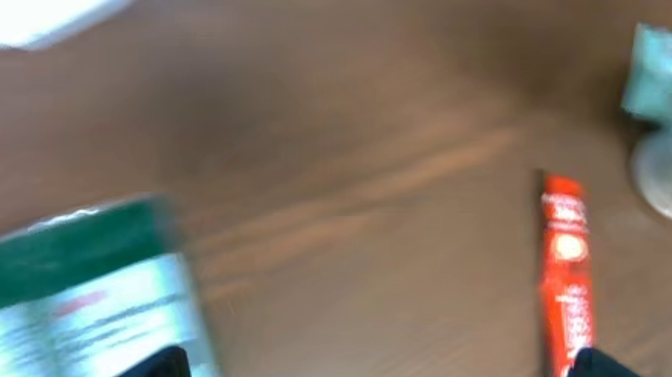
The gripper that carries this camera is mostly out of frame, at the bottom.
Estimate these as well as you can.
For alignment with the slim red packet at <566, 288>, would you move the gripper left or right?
Right, as far as I can tell.
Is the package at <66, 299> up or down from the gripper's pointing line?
Go down.
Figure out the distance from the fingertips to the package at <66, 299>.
The package at <66, 299> is 250 mm away.
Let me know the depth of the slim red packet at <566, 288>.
341 mm from the camera.
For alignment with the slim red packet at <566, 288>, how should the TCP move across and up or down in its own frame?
You'd move 132 mm right and 133 mm down.
